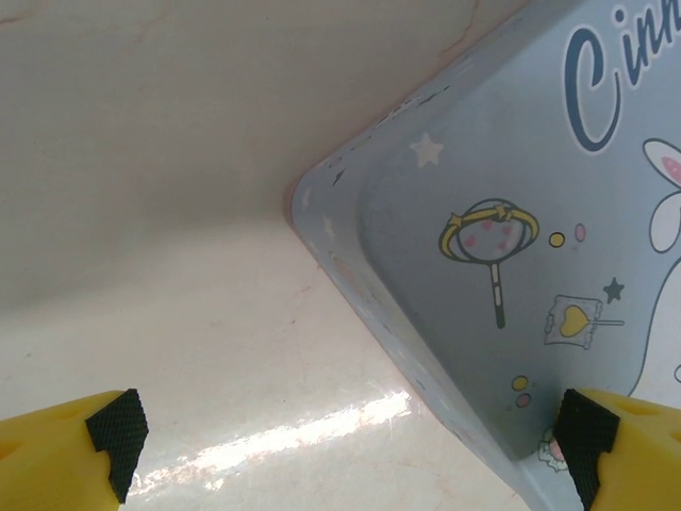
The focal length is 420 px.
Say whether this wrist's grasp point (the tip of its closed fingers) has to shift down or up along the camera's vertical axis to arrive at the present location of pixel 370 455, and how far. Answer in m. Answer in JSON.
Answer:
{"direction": "down", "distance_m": 0.044}

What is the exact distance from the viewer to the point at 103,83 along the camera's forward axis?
0.119m

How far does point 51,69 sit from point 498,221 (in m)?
0.124

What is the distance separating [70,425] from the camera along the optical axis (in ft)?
0.242

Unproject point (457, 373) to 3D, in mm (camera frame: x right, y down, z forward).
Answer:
(24, 25, 88)

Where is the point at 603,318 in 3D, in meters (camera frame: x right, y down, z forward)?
(0.064, 0.015, 0.100)

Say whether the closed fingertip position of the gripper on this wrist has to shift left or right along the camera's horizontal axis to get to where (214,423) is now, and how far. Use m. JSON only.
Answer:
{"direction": "left", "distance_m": 0.045}

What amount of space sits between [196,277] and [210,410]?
0.151 ft

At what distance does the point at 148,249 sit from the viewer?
5.05 inches

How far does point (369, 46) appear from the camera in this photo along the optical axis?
143mm

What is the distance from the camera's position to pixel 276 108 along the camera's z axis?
0.135 meters

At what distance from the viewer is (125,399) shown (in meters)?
0.088

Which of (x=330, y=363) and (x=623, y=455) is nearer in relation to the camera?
(x=623, y=455)

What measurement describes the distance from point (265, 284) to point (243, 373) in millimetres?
31

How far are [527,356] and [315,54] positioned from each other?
111 millimetres

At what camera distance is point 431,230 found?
82 mm

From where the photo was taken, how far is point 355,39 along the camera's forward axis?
5.55 inches

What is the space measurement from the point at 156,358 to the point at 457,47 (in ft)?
0.496

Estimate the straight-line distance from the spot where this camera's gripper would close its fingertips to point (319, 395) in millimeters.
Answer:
63

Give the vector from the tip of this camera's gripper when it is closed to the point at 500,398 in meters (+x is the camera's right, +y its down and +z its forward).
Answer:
(0.033, -0.003, -0.002)

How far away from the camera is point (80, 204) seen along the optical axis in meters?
0.121

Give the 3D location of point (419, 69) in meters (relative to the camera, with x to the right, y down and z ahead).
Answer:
(0.028, -0.067, 0.150)

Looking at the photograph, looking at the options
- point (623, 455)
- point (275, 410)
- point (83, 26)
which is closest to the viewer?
point (623, 455)

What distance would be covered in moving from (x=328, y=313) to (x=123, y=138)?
86mm

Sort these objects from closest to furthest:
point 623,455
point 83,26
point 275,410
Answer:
point 623,455, point 83,26, point 275,410

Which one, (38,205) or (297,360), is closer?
(38,205)

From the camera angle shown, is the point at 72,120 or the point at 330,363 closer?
the point at 72,120
